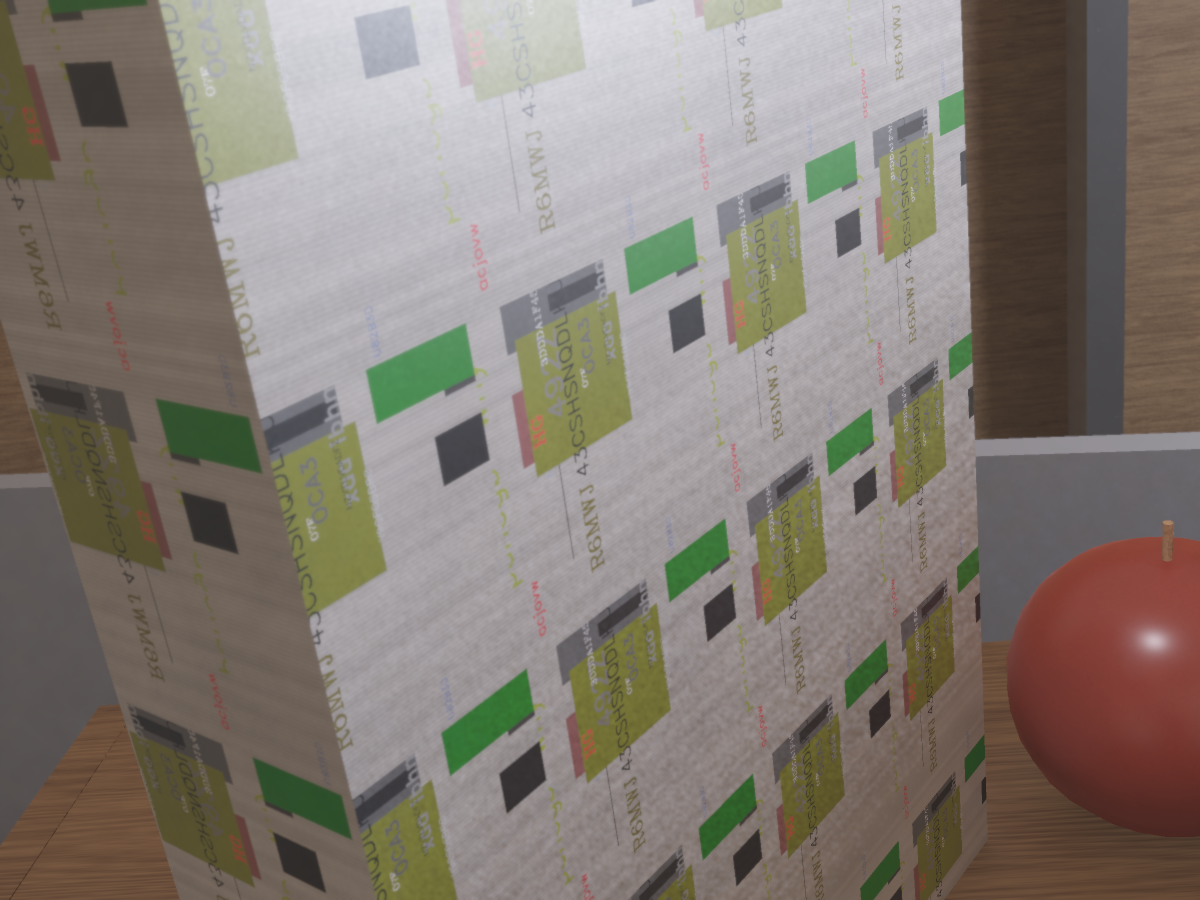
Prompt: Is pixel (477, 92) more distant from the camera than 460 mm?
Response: No

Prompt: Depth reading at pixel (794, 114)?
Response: 248 mm

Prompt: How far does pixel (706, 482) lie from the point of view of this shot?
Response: 243 mm

